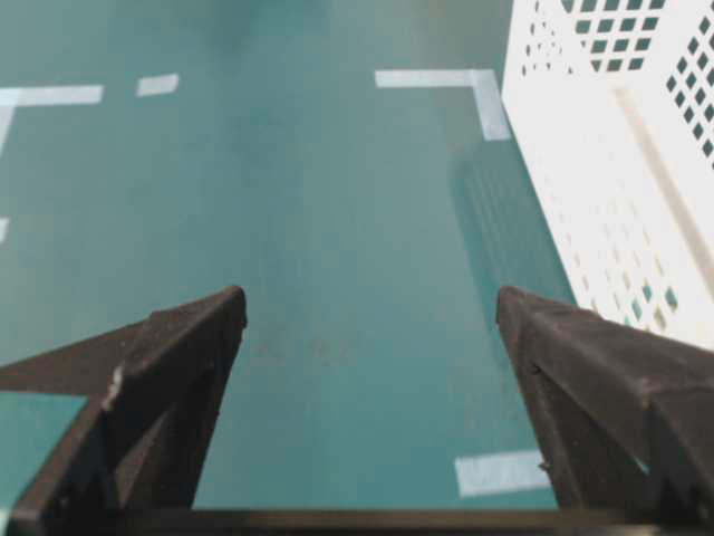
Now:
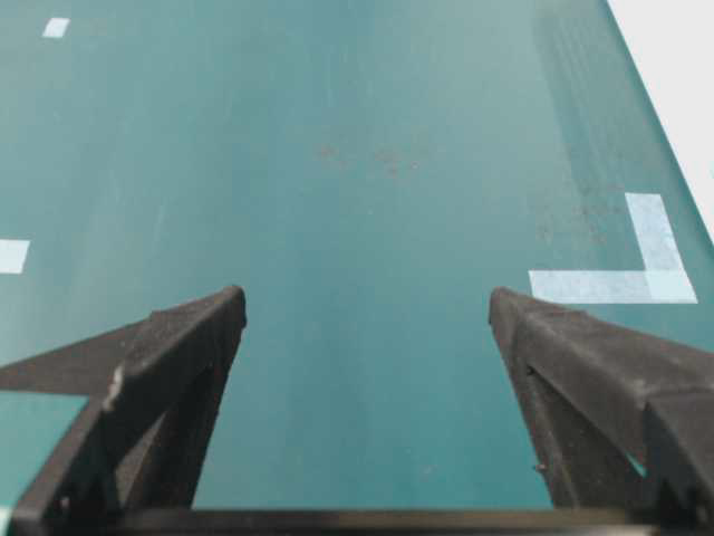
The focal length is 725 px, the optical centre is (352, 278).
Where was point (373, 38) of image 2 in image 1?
[300, 210]
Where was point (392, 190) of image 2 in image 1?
[326, 387]
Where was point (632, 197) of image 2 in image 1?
hidden
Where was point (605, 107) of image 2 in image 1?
[519, 267]
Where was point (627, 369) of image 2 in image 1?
on the gripper
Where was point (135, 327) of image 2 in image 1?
on the gripper
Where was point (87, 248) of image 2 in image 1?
hidden
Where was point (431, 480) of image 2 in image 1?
out of view
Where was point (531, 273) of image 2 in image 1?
[457, 465]
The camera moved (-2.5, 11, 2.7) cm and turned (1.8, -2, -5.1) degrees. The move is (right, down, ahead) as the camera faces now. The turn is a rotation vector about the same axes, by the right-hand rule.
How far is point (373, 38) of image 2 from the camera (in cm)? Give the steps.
Match in image 1: (300, 210)
Lens distortion: small
With the camera's turn undone = (300, 210) rotated by (-1.8, 2, 5.1) degrees = (331, 230)
Disparity in y = 230 − 38 = 192 px
Pixels from centre = 230 − 278 = -48 px
Depth = (focal length × move down − pixels from centre × move ahead) ÷ disparity = (725 × 11 − (-48) × 2.7) ÷ 192 = (7975 − (-129.6)) ÷ 192 = 8104.6 ÷ 192 = 42.2 cm
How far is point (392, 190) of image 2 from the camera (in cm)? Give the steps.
Match in image 1: (326, 387)
Lens distortion: small
With the camera's turn undone = (326, 387) rotated by (-1.8, 2, 5.1) degrees = (341, 409)
Disparity in y = 409 − 190 = 219 px
Pixels from centre = 409 − 278 = 131 px
Depth = (focal length × move down − pixels from centre × move ahead) ÷ disparity = (725 × 11 − 131 × 2.7) ÷ 219 = (7975 − 353.7) ÷ 219 = 7621.3 ÷ 219 = 34.8 cm
